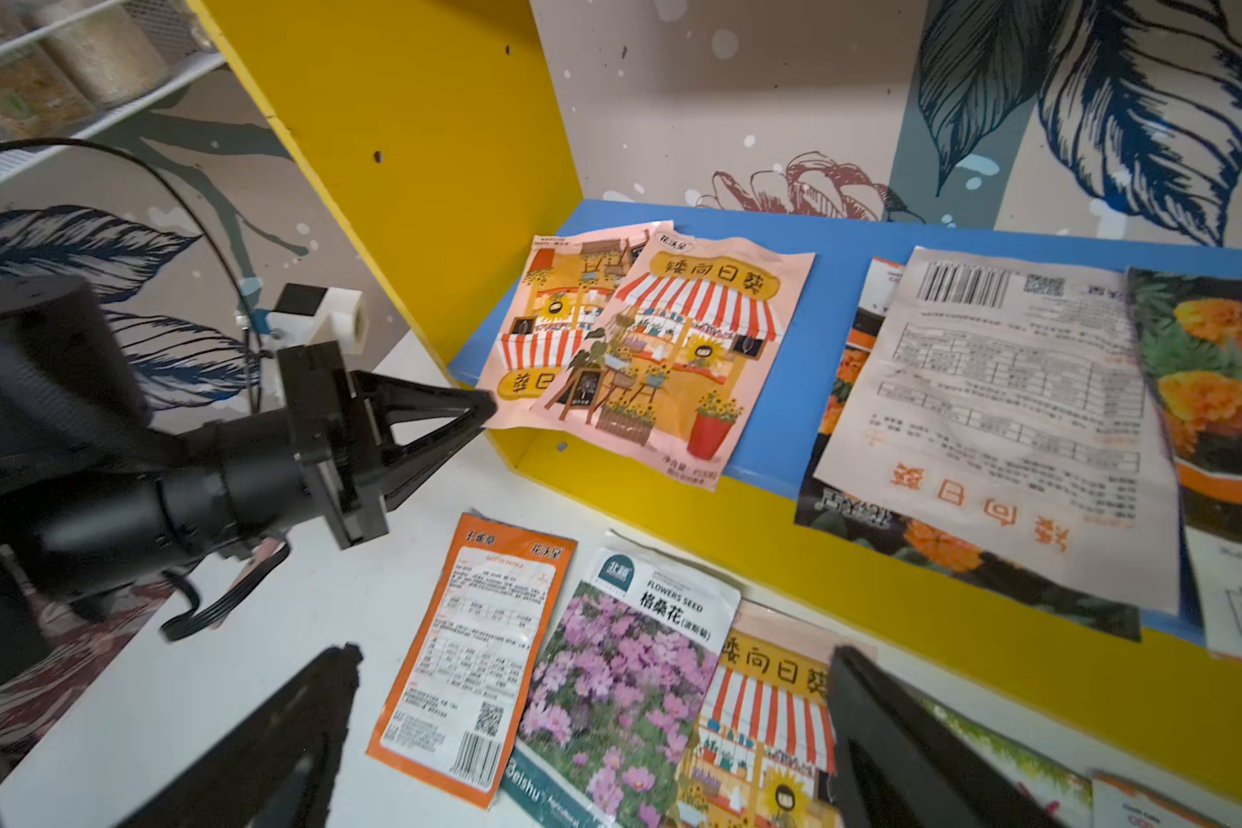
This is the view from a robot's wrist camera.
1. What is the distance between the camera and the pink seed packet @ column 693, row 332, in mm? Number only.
296
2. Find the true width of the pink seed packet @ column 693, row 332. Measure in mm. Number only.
113
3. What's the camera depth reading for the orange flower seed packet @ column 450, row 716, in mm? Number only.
340
